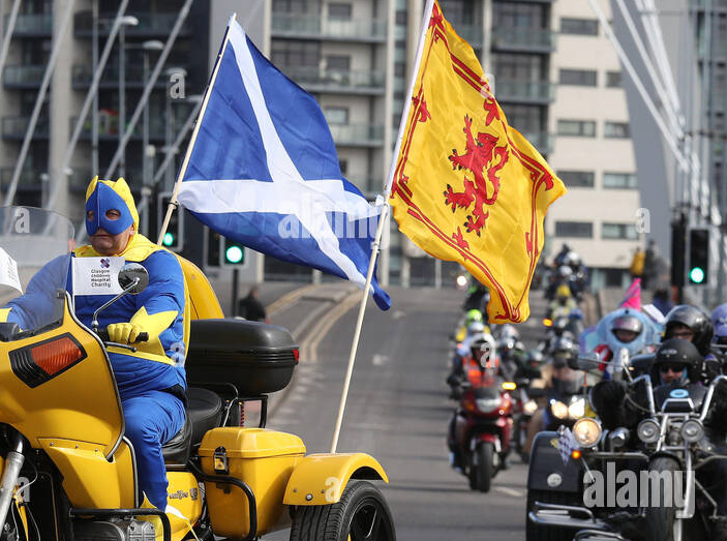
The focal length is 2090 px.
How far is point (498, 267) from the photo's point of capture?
442 inches

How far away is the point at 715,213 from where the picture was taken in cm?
6265

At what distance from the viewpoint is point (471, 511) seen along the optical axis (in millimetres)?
20627

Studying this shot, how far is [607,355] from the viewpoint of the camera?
1503cm

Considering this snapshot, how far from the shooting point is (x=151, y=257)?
8606 millimetres

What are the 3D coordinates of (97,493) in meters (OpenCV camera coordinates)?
(-1.03, 0.87, 8.13)

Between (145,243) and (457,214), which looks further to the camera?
(457,214)

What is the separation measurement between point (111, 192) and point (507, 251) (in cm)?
333

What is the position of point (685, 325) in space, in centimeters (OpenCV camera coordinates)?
(224, 38, 1462)

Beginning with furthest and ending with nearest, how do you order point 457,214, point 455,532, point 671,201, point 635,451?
point 671,201 > point 455,532 > point 635,451 > point 457,214

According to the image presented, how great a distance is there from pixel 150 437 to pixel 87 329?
577 millimetres

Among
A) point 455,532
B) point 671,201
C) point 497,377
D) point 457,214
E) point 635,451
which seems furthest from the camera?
point 671,201

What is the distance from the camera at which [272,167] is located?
34.3 feet

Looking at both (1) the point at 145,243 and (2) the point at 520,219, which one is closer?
(1) the point at 145,243

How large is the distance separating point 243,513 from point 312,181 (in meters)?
2.12

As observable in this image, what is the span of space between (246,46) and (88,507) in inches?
135

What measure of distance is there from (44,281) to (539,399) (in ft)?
70.5

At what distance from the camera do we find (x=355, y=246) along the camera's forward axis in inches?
410

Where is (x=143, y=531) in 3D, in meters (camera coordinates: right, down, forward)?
(-0.87, 1.03, 8.25)

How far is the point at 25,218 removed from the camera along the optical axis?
28.1 ft

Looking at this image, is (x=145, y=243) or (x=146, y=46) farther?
(x=146, y=46)

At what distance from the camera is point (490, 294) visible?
11308mm

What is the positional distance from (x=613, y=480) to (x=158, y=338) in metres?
6.21
